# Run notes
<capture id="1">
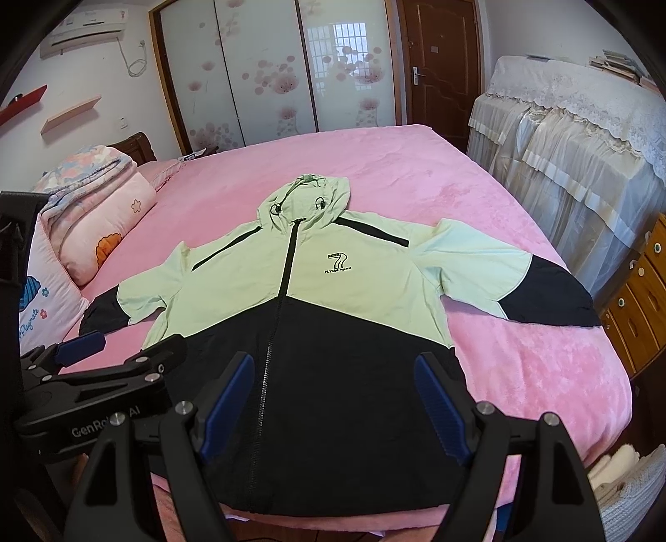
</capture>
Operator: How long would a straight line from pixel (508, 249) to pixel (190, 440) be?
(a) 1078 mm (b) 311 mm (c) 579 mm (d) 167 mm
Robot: c
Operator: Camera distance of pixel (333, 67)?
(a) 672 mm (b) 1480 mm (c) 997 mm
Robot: b
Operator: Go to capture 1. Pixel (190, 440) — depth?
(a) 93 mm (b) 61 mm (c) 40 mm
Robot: b
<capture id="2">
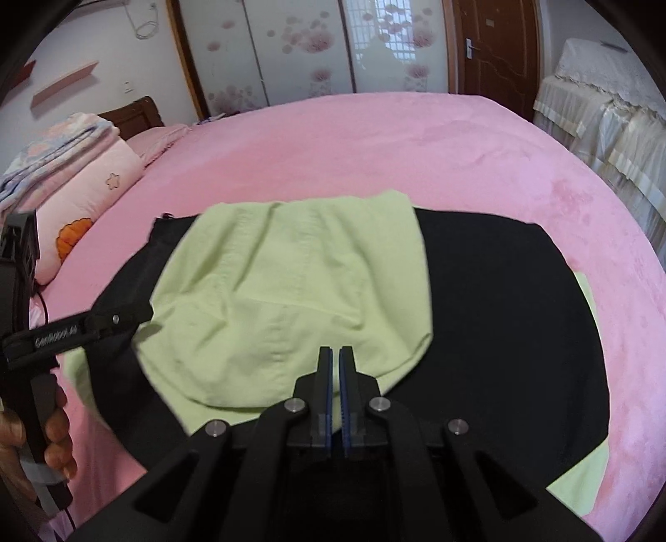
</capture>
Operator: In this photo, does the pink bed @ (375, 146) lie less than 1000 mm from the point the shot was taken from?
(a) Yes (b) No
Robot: a
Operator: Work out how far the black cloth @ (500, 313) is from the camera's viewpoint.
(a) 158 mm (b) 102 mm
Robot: a
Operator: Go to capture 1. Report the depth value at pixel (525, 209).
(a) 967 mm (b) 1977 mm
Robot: a
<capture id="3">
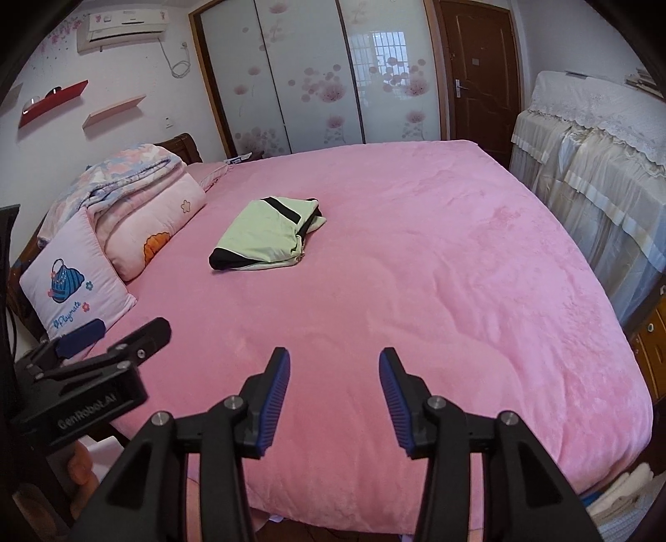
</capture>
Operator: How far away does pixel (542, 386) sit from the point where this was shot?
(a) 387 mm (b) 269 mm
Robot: b
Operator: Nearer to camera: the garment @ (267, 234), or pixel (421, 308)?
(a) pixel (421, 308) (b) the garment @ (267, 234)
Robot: a
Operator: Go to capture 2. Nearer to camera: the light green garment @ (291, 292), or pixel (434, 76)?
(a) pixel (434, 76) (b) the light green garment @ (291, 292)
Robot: b
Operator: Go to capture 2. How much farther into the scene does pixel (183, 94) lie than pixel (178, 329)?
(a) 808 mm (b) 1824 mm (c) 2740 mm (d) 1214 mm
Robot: d
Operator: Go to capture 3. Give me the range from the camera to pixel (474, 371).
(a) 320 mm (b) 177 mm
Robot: a
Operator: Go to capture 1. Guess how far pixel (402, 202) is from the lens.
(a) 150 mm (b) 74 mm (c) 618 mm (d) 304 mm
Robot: c
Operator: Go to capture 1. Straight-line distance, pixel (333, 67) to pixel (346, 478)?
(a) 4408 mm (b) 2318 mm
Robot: b
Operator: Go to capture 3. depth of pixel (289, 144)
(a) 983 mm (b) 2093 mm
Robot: b
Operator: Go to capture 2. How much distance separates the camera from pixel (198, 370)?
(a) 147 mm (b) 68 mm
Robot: a
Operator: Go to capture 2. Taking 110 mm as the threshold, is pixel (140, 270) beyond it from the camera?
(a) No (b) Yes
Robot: b
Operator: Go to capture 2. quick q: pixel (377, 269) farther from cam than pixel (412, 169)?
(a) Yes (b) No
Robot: b
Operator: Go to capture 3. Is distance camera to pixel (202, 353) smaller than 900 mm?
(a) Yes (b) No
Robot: a
